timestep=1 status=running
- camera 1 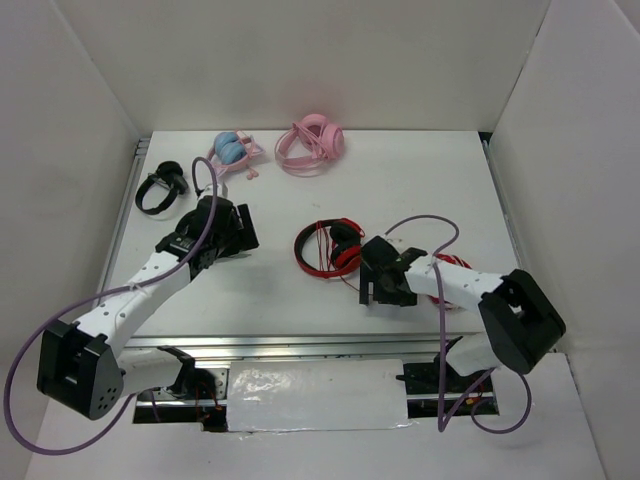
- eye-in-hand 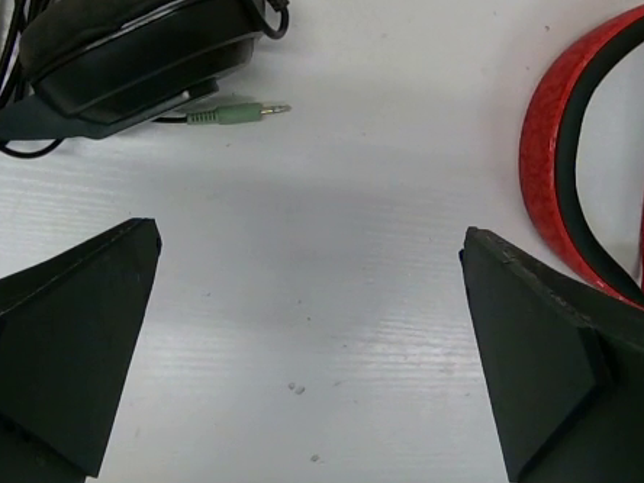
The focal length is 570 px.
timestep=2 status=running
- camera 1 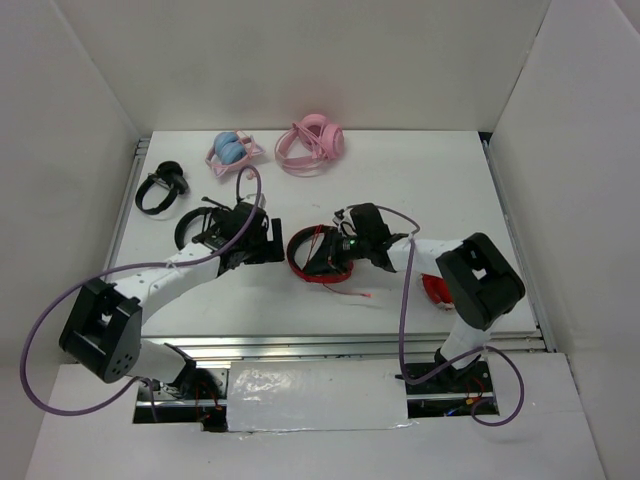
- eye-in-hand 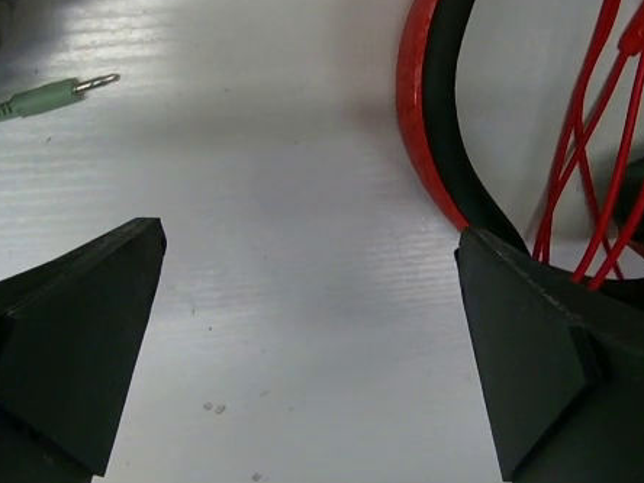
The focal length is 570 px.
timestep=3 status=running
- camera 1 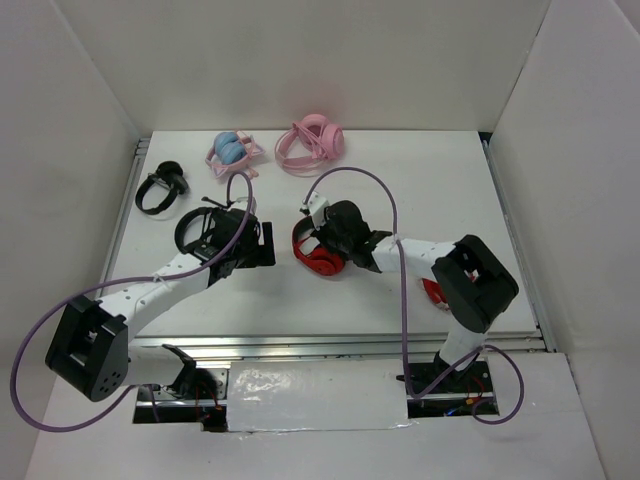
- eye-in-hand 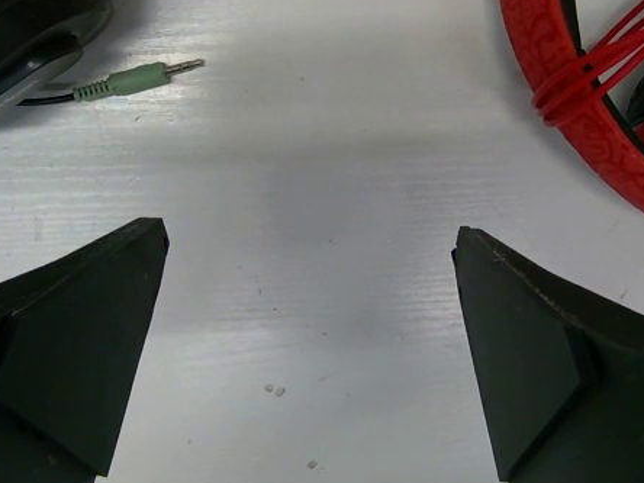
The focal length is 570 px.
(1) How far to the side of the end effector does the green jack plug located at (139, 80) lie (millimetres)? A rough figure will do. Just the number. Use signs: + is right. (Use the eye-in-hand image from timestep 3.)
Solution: -64
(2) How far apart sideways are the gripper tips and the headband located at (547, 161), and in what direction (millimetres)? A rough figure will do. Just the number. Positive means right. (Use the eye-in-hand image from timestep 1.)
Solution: +106
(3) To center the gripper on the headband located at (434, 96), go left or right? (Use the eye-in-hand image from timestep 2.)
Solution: right
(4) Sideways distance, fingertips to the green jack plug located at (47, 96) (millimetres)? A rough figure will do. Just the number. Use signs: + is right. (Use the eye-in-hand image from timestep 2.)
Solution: -89
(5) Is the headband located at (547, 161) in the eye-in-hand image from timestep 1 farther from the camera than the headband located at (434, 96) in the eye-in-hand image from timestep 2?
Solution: Yes
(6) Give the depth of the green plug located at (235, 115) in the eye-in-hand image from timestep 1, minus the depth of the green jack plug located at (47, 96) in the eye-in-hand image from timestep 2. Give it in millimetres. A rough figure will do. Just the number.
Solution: 65
